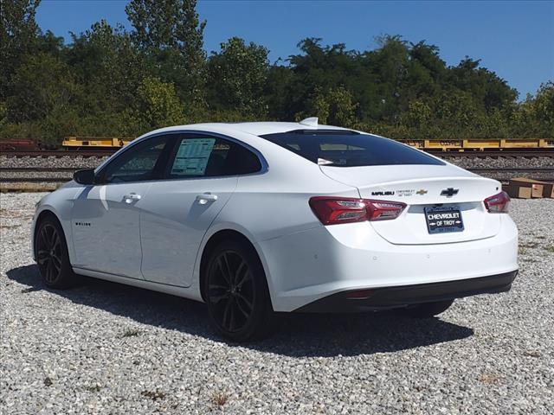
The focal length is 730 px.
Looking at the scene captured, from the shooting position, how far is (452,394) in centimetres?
418

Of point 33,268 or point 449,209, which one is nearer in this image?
point 449,209

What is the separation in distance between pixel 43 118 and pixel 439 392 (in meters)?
53.0

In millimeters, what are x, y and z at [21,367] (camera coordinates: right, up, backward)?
(-1650, -1030, -4730)

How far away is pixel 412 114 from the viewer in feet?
178

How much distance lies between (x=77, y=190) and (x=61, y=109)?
47891 mm

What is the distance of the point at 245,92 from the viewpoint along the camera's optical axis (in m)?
70.6

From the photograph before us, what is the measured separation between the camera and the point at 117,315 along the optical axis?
6145 millimetres

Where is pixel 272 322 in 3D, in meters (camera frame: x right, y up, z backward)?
(-0.03, -0.79, -5.04)

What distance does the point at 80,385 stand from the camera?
4.36m

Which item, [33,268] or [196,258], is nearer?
[196,258]

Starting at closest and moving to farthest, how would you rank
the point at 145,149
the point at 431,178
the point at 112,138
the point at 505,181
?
the point at 431,178 → the point at 145,149 → the point at 505,181 → the point at 112,138

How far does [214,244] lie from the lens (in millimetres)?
5344

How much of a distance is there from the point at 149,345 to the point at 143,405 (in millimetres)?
1178

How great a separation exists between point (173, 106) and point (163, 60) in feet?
106

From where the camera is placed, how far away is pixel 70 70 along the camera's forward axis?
62.8 metres

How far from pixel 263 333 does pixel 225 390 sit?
88 cm

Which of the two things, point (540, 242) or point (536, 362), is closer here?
point (536, 362)

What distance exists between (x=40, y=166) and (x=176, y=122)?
70.8 ft

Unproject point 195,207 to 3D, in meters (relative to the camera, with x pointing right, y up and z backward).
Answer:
(-0.61, 0.00, -5.48)

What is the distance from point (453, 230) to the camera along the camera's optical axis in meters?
4.86

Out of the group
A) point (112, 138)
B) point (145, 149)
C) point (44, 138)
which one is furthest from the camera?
point (44, 138)

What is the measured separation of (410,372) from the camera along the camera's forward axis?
4574 millimetres
